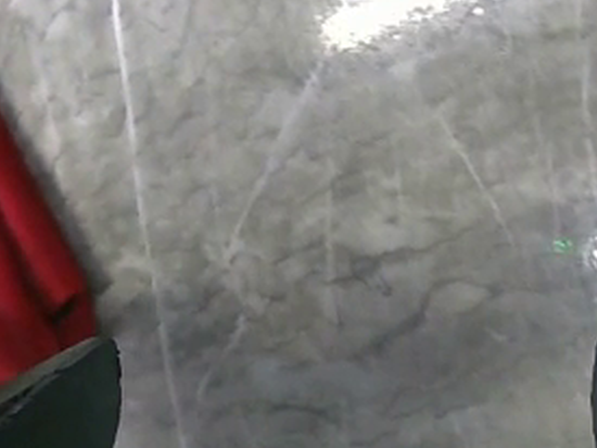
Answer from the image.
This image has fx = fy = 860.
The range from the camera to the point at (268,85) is 224 mm.
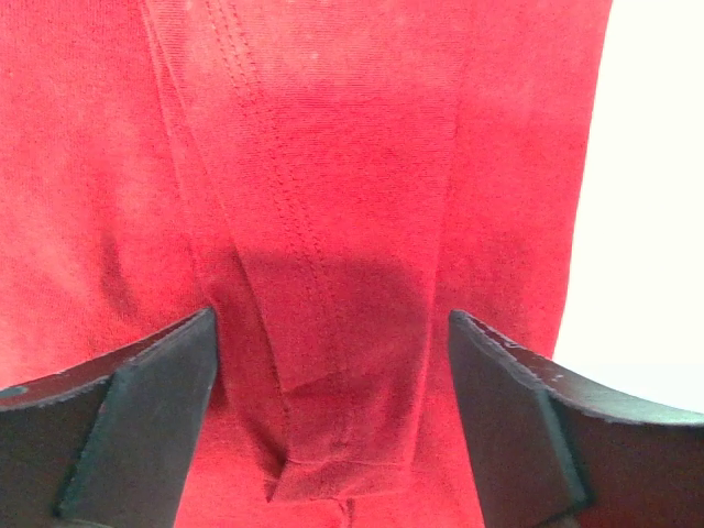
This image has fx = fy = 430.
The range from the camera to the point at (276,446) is 155 mm.
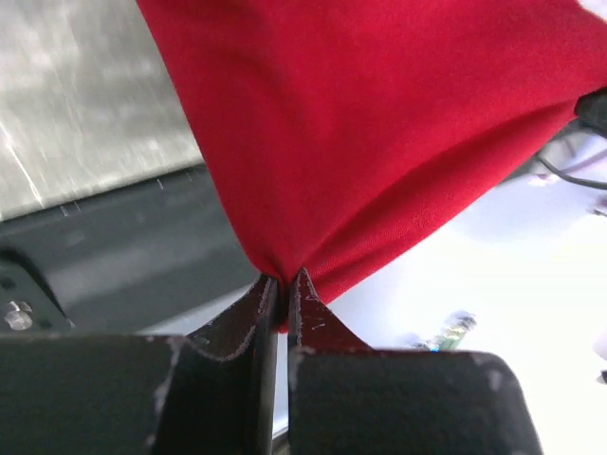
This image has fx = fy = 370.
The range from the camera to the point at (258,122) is 160 mm.
